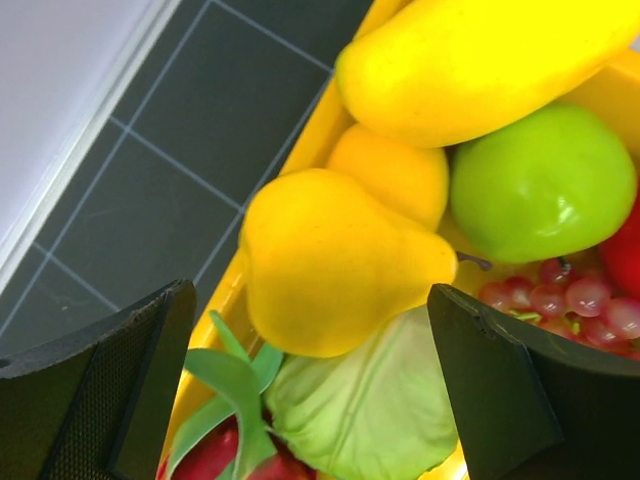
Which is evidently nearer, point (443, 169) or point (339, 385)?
point (339, 385)

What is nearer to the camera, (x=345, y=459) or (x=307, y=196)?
(x=307, y=196)

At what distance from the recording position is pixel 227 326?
19.4 centimetres

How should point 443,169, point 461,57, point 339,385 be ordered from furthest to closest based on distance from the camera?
point 443,169, point 339,385, point 461,57

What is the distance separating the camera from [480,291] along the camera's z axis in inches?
9.15

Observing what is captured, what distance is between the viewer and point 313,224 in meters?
0.146

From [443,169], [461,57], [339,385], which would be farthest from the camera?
[443,169]

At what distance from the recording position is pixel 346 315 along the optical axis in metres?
0.154

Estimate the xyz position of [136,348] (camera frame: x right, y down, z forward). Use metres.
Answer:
(-0.047, 0.028, 0.102)

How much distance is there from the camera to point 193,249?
0.273m

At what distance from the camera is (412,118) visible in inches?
6.38

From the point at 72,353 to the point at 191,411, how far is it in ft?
0.475

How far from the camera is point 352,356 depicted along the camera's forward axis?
17.0 centimetres

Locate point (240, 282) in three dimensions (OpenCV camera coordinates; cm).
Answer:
(-4.0, 2.2, 20.5)

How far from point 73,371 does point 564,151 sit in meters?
0.186

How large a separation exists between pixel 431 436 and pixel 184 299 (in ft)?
0.377

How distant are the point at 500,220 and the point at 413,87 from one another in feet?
0.235

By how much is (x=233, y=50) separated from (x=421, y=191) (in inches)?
6.85

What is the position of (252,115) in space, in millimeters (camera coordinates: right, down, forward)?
(-46, -83, 270)

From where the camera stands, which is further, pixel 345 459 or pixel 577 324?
pixel 577 324

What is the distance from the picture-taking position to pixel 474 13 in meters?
0.142

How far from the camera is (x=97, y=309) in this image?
0.929 ft

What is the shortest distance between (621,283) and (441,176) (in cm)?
9.9
